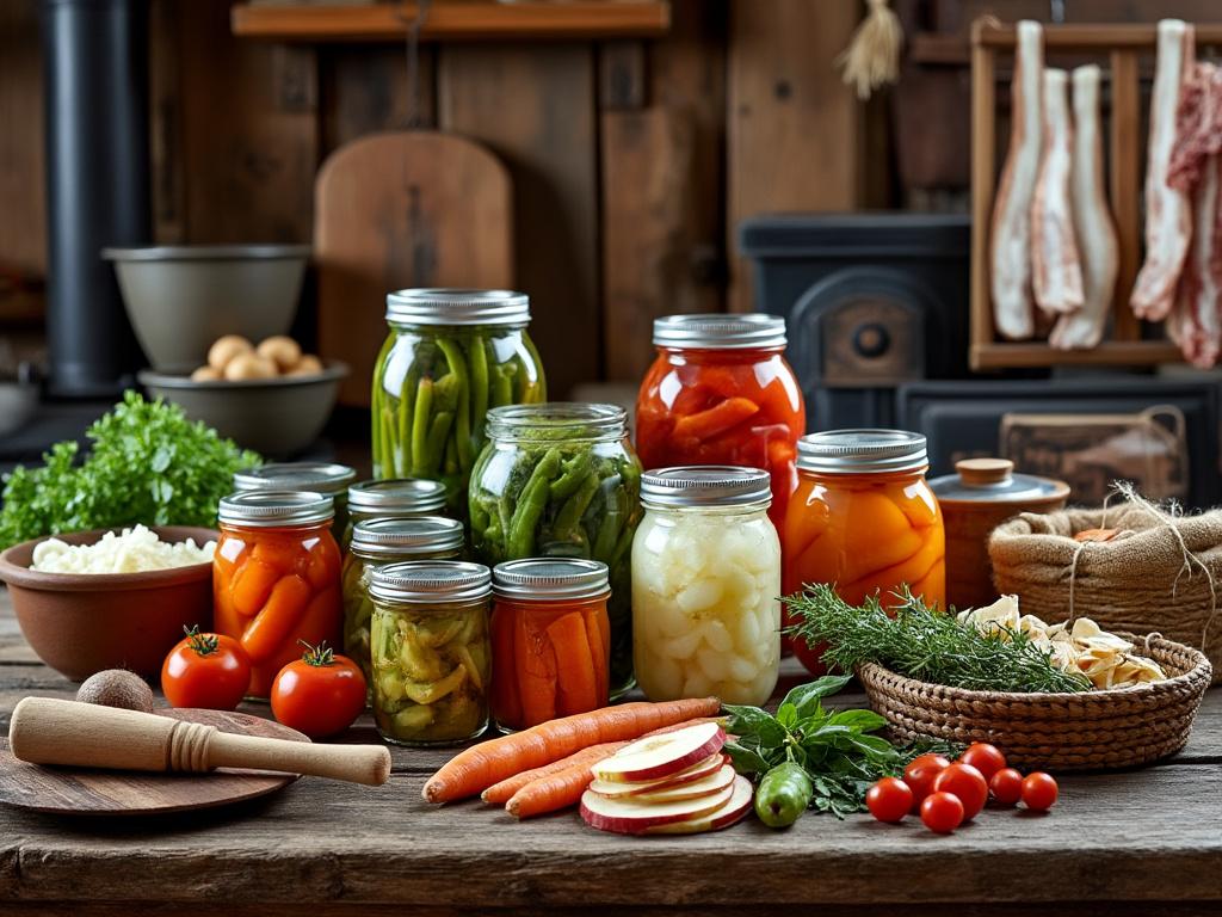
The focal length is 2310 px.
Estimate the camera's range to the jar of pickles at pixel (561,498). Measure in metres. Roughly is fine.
1.66 metres
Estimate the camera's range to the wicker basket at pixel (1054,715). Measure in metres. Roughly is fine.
1.52 metres
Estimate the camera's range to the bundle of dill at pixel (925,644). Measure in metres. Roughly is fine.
1.59 metres
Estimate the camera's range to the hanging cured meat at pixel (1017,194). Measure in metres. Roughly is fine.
3.03 metres
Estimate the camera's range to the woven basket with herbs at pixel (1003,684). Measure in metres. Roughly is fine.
1.55 metres
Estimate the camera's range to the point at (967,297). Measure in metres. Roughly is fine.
3.08 metres
